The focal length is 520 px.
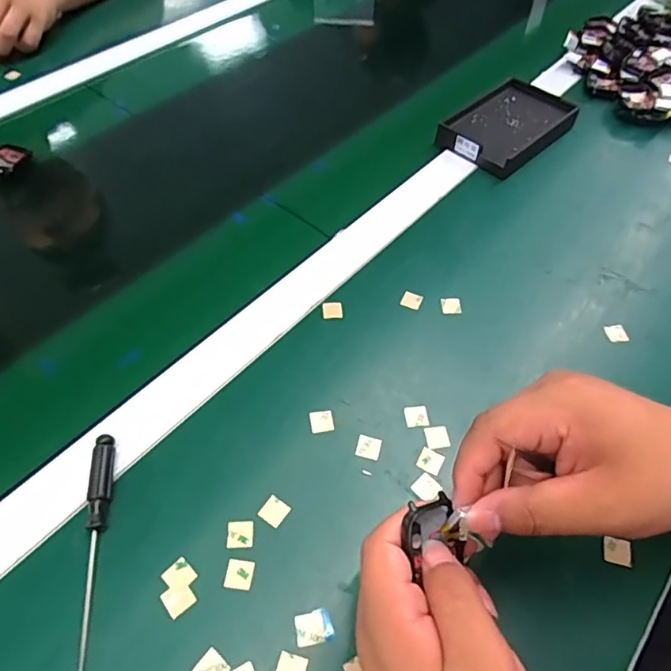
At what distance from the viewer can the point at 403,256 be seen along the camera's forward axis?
0.459 metres

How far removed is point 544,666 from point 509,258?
1.012 ft

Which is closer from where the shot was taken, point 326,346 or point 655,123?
point 326,346

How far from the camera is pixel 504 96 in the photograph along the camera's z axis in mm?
587

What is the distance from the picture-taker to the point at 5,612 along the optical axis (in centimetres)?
29.5

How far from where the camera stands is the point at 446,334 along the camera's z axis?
420mm

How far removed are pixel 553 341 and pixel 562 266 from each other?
3.20 inches

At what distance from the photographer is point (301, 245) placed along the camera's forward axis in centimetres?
48.4

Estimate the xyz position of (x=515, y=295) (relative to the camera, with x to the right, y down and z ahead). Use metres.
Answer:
(0.152, -0.034, 0.442)

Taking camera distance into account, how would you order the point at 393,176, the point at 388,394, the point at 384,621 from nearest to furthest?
the point at 384,621, the point at 388,394, the point at 393,176

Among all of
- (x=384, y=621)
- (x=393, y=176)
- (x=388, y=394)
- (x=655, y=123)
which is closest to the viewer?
(x=384, y=621)

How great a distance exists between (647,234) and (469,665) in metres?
0.430

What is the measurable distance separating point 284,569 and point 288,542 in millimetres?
15

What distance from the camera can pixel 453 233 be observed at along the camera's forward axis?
478 millimetres

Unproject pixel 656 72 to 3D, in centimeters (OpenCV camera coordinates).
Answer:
(36.7, -30.1, 59.9)

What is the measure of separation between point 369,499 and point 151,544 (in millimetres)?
136

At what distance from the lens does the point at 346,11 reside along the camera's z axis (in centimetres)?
103.5

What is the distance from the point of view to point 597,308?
0.435 m

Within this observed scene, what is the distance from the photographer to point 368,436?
14.31 inches

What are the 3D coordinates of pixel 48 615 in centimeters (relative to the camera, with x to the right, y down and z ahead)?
(-16.2, 15.8, 29.5)

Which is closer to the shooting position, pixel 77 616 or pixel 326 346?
pixel 77 616

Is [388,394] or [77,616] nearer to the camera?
[77,616]

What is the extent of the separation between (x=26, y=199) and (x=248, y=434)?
89.6 cm
